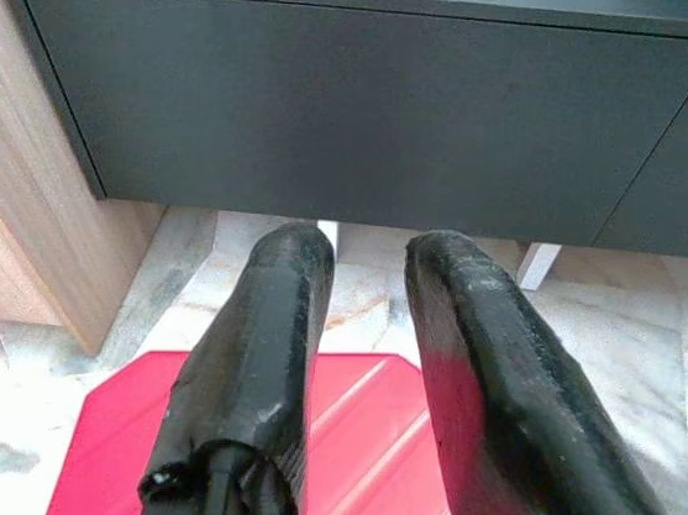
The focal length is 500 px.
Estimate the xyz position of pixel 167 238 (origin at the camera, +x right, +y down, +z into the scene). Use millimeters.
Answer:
(-367, -38, 1025)

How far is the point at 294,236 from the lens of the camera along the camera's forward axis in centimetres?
8.4

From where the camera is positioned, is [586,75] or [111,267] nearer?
[586,75]

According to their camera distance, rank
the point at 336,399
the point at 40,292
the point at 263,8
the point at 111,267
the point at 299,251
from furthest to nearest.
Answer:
the point at 111,267
the point at 40,292
the point at 263,8
the point at 336,399
the point at 299,251

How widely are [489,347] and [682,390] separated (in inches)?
39.21

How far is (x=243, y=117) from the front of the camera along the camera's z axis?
2.104ft

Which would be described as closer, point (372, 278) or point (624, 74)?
point (624, 74)

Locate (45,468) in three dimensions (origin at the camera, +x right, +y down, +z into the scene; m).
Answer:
(-0.437, 0.309, 0.717)

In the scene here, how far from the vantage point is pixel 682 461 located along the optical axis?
77.8cm

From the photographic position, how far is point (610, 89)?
22.58 inches

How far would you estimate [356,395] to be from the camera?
34.4 centimetres

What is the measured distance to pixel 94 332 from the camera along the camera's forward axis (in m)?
0.81

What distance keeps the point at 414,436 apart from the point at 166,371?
0.581 ft

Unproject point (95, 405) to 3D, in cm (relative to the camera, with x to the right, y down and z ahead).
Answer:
(-16.7, 10.0, 33.1)

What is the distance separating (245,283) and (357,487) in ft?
0.87

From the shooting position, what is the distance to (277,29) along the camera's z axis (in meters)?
0.55

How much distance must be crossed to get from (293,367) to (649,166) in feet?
2.38

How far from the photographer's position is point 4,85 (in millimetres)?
563

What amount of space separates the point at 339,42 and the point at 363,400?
15.78 inches

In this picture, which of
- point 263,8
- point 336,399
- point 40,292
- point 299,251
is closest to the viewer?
point 299,251

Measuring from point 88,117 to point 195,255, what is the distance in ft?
1.28

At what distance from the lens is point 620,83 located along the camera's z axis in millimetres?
568

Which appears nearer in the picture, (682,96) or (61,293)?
(682,96)
